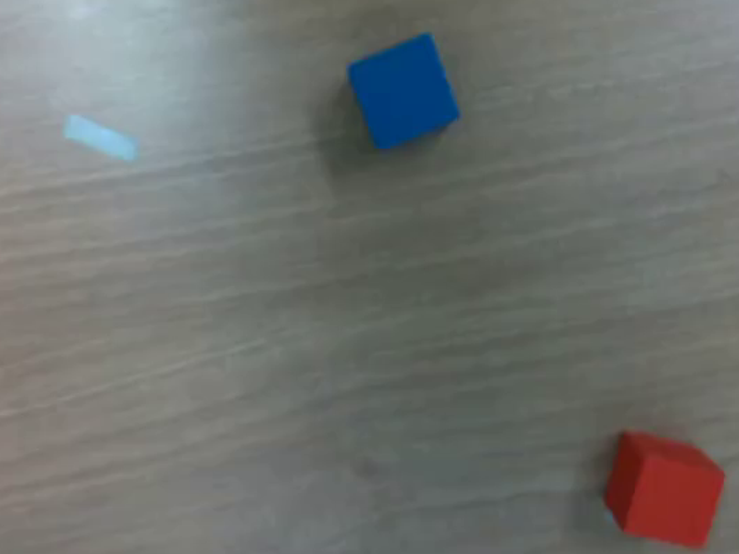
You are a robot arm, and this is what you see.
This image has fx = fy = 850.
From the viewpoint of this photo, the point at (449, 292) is 10.9 inches away.
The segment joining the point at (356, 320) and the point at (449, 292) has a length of 1.3 inches.
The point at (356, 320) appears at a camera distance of 11.0 inches.
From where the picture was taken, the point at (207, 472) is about 11.3 inches away.
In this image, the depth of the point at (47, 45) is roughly 10.6 inches.
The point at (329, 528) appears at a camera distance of 11.4 inches.
